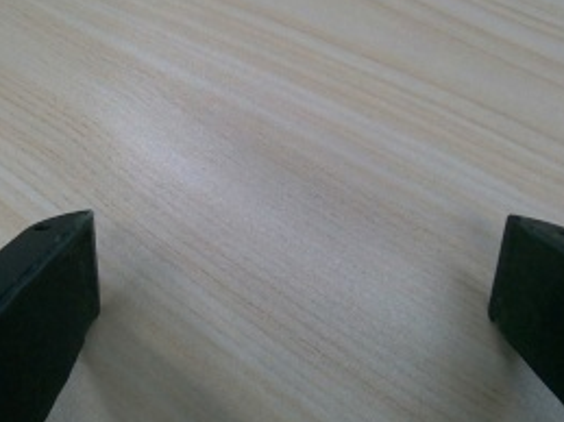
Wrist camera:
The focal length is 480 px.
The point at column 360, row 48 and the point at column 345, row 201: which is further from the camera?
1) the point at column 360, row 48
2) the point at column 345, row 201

1

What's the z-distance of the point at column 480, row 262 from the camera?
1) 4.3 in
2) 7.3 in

1

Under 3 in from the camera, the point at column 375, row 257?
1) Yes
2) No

2

